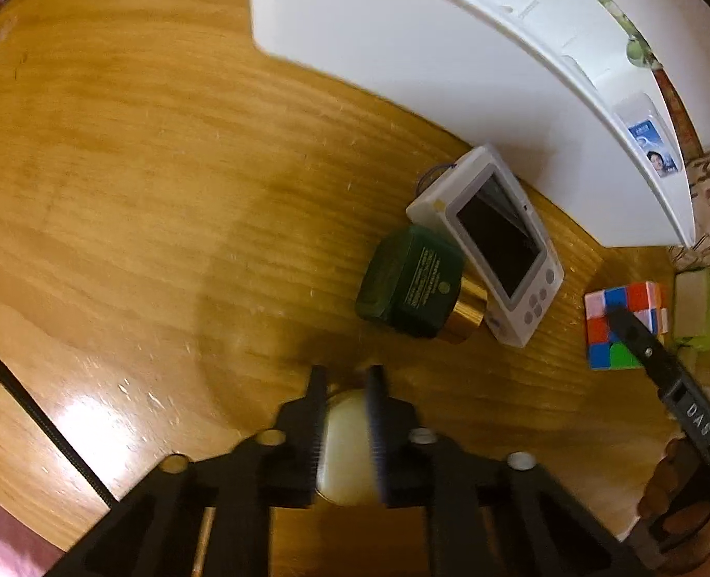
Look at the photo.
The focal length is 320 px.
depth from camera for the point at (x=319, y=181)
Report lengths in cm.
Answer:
13.7 cm
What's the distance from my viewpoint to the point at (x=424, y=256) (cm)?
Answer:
10.7 cm
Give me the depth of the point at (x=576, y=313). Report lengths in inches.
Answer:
7.3 in
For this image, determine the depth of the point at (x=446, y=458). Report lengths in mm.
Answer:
67 mm
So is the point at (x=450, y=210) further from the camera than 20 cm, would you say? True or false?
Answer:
false
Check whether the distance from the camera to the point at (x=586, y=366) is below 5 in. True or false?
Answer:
false
